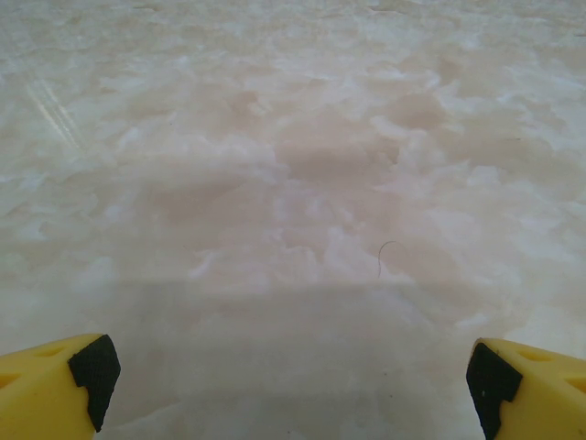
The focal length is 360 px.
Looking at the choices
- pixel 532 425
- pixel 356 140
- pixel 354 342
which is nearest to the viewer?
pixel 532 425

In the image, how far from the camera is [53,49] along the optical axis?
0.28 meters

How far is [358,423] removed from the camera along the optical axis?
5.01 inches

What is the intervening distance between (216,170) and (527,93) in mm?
208

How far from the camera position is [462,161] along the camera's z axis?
0.20 m

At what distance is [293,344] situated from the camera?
144 mm

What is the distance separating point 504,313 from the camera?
149 millimetres

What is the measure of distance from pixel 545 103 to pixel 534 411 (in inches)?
8.97

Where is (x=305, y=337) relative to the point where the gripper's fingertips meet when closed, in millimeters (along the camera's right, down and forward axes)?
(7, 12, 52)

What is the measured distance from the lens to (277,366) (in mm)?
139

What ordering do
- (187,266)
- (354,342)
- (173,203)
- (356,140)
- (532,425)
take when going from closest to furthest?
(532,425)
(354,342)
(187,266)
(173,203)
(356,140)

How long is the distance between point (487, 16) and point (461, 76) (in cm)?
9.7

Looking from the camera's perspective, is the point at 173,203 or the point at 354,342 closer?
the point at 354,342

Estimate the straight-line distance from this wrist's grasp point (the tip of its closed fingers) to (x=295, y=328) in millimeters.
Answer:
55

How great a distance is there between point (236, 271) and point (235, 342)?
1.26 inches

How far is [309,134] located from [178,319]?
0.13 metres

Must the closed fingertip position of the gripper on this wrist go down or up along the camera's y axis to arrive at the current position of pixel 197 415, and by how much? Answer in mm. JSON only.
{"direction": "down", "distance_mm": 36}

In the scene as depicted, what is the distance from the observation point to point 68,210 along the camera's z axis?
18.7cm

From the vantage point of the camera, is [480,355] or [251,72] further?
[251,72]

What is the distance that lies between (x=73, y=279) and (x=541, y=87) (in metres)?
0.30

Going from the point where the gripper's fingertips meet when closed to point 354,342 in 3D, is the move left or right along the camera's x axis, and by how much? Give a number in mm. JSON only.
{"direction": "right", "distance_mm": 26}

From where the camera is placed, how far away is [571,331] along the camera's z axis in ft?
0.47

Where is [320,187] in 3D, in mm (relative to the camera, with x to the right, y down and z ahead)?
(18, -19, 192)

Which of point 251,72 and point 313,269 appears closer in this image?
point 313,269

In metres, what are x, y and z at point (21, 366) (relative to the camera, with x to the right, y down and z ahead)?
(-0.054, 0.029, 0.072)

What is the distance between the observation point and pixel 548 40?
272 millimetres

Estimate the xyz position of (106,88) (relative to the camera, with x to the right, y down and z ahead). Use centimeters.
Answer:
(-12.6, -9.4, 25.0)
